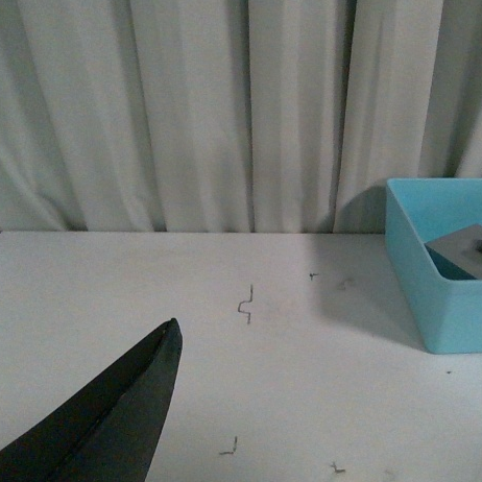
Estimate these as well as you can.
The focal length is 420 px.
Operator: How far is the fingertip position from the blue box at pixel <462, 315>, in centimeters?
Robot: 33.7 centimeters
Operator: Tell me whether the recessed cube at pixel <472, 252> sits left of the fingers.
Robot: No
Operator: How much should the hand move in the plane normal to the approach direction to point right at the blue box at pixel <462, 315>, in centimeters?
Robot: Right: 14.6 centimeters / down: 19.6 centimeters
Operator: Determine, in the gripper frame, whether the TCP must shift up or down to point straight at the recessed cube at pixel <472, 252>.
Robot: Down
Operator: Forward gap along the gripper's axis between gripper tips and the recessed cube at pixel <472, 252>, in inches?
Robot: 12.8 inches
